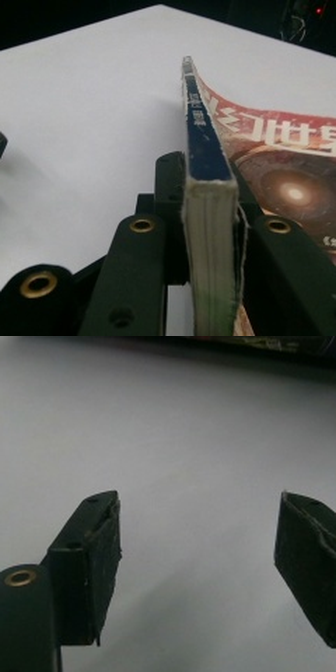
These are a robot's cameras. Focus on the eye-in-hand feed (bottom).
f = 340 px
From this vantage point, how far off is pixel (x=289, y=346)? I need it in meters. About 0.204 meters.
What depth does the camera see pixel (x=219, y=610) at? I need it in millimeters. About 123 millimeters.
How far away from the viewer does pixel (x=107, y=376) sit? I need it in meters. About 0.199 meters.
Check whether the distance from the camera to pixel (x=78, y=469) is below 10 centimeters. Nope.
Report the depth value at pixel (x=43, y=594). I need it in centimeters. About 6.0 centimeters.
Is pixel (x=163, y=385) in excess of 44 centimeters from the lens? Nope.
